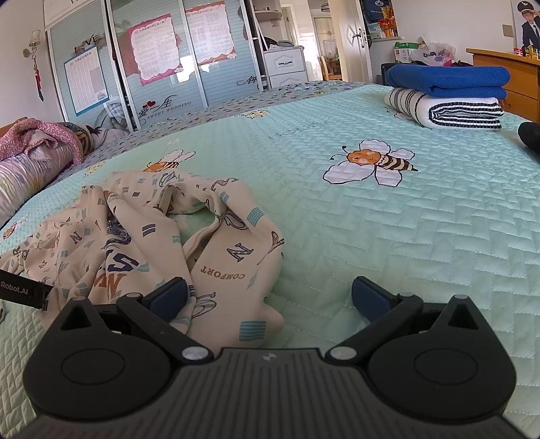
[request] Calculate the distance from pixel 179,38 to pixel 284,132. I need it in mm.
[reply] ~2064 mm.
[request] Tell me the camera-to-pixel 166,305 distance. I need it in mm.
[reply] ~98 mm.
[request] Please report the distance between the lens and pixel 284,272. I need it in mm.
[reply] ~154 mm.
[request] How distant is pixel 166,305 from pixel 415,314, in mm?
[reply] ~98 mm.
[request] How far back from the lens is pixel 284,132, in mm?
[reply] ~444 mm.
